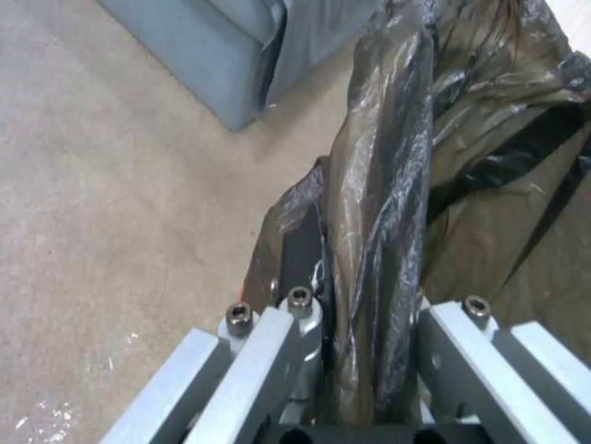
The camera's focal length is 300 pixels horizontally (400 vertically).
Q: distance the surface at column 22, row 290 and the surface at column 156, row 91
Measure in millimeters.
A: Around 323 millimeters.
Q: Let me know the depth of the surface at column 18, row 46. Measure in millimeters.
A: It's about 486 millimeters away.
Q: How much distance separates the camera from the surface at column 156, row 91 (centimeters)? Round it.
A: Maybe 56 centimeters.
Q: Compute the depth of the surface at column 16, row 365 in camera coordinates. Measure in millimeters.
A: 323 millimeters.
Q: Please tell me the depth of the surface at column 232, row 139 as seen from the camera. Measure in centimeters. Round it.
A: Depth: 58 centimeters.
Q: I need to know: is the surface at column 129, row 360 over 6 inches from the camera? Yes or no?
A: yes
